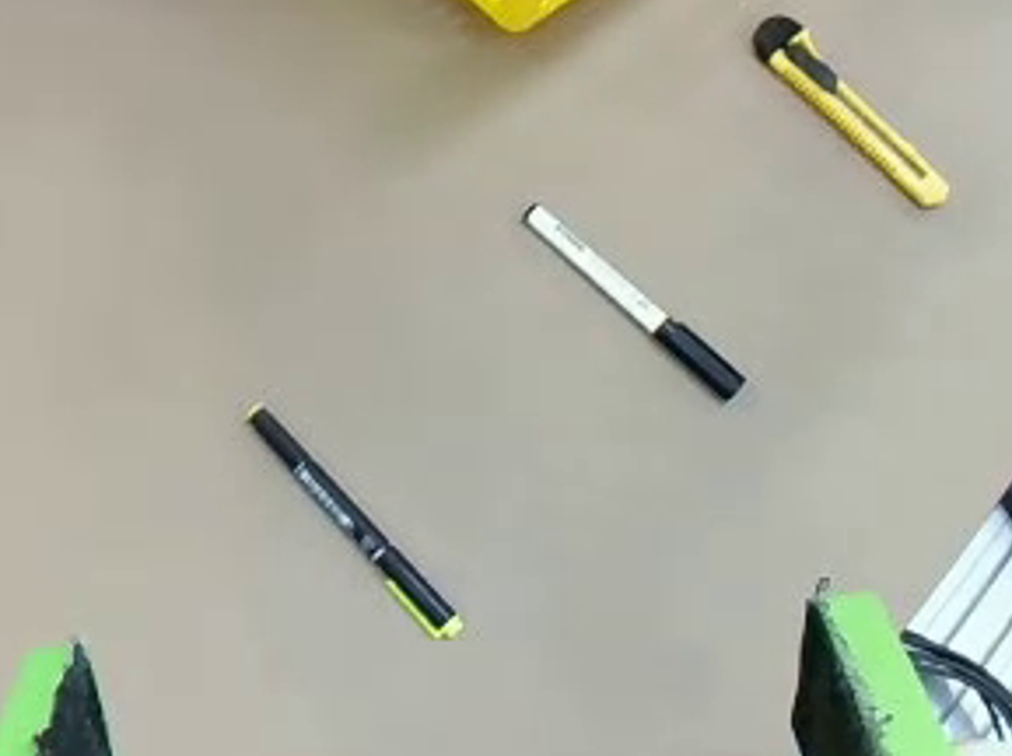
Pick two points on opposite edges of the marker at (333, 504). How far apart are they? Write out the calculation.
True span ≈ 13.5 cm
Opposite edges: (249, 412), (454, 636)
Span in the image = sqrt((454 - 249)^2 + (636 - 412)^2) = 304 px
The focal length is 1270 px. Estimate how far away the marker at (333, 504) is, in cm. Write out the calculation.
Distance from the camera = focal length * true span / span in the image = 1270 * 13.5 / 304 = 56.4 cm
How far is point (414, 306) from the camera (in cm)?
60.4
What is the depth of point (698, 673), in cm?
53.7
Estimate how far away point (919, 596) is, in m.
0.565
